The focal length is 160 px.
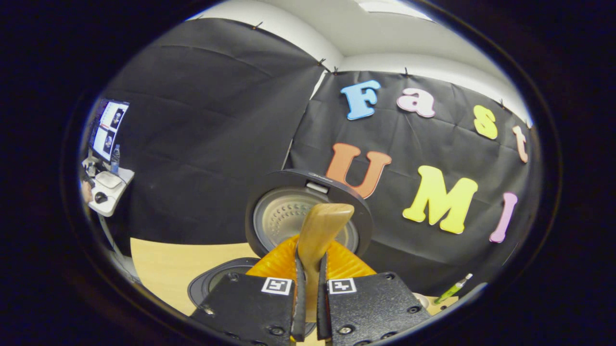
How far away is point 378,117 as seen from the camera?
0.75 metres

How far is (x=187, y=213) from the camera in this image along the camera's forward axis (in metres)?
0.66

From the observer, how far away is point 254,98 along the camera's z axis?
730 mm

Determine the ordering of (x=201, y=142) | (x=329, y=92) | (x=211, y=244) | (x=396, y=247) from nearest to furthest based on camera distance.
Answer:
(x=396, y=247), (x=201, y=142), (x=211, y=244), (x=329, y=92)

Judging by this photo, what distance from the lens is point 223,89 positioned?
2.022 ft

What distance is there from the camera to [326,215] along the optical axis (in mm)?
97

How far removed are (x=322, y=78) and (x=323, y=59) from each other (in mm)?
199

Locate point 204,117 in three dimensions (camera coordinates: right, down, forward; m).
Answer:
(-0.530, -0.344, 0.616)

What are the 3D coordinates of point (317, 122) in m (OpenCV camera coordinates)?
(0.061, -0.375, 0.903)

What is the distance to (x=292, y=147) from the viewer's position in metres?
0.93

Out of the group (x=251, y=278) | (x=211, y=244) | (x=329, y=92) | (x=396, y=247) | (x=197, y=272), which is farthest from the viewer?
(x=329, y=92)

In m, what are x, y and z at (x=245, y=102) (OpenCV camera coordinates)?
(-0.340, -0.459, 0.709)

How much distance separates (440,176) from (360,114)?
58.8 centimetres

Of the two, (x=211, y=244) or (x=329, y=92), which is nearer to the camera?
(x=211, y=244)

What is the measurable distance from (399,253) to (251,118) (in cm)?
107.8

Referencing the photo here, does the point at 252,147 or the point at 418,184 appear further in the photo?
the point at 252,147

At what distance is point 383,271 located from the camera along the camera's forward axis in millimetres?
545

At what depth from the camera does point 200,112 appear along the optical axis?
1.948 ft

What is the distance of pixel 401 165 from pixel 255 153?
0.76 m

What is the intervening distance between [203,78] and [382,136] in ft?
3.44

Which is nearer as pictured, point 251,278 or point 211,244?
point 251,278

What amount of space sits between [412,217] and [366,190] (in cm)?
27.6

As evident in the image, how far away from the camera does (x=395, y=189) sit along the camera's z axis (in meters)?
0.65
